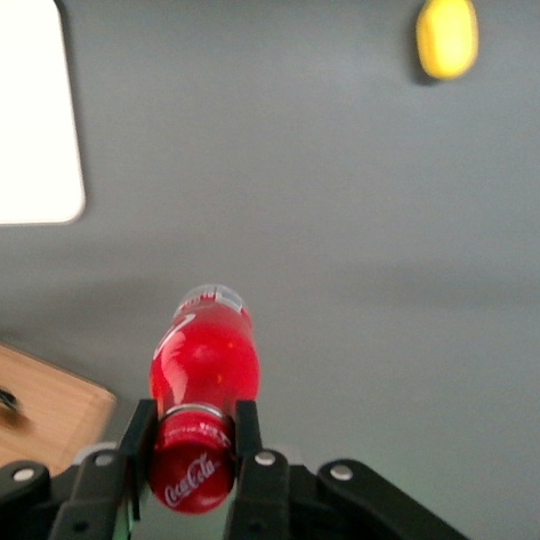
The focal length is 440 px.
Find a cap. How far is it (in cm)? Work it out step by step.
Pixel: (193, 465)
Edges: (184, 513), (204, 411)
Span in the image = √((204 - 184)² + (513 - 411)²) = 104 px
Real span ≈ 2.9 cm
Distance from the camera = focal length × real span / span in the image = 440 × 2.9 / 104 = 12.3 cm
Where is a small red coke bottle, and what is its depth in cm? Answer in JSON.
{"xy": [206, 360], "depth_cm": 17.4}
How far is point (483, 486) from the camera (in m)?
0.706
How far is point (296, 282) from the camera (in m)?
0.590
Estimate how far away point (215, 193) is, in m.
0.551
